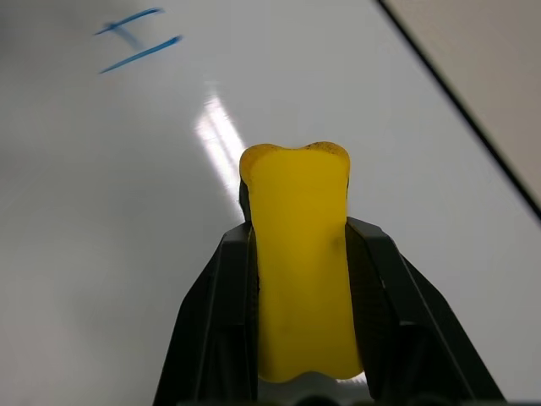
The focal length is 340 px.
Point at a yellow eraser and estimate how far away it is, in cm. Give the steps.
Position in the image: (297, 262)
Endpoints: (294, 148), (308, 371)
Apparent size = √((308 - 294)² + (371 - 148)²) = 223 px
Physical size ≈ 6.1 cm
Distance = focal length · physical size / apparent size = 340 · 6.1 / 223 = 9.3 cm
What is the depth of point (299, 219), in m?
0.09
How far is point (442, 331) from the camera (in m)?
0.06
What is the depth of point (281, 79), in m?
0.14
